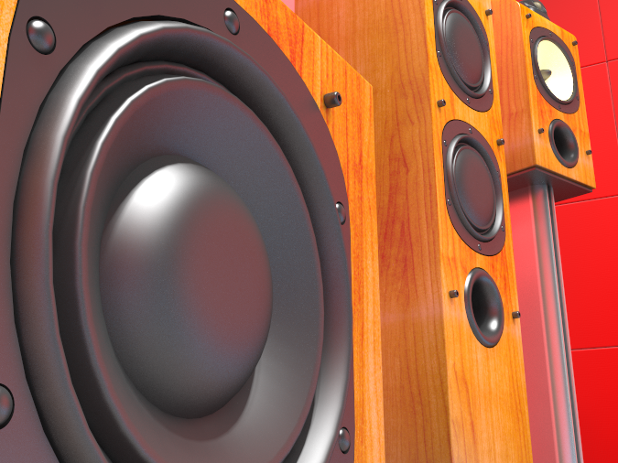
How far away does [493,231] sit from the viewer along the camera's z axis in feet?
3.57

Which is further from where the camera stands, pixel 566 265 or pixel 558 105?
pixel 566 265

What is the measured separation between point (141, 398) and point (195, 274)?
0.06 metres

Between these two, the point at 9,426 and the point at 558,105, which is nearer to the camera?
the point at 9,426

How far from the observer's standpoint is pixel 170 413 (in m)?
0.36

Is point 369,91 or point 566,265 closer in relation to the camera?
point 369,91

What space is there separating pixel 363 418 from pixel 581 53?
2720 mm

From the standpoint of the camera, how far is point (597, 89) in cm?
286

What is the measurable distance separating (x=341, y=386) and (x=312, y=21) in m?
0.85

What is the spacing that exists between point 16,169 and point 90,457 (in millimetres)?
103

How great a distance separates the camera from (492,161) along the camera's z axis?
1.12 m

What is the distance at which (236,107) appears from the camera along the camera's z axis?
0.41m

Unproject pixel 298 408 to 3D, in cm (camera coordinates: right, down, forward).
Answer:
(-1, 9, 42)

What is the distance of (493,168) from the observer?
1125 mm

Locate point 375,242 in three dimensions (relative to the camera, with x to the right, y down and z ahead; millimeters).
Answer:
(45, 8, 545)

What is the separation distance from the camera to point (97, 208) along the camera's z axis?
0.32 m

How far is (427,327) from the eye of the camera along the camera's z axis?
0.96 meters

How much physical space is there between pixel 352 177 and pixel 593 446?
234 centimetres

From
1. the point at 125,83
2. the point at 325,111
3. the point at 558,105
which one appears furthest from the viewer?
the point at 558,105

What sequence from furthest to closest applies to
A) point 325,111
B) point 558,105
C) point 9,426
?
point 558,105 → point 325,111 → point 9,426

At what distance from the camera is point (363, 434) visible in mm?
486

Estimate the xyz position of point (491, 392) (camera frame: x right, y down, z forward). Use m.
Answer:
(0.22, 0.20, 1.00)

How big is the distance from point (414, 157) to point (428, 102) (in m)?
0.07
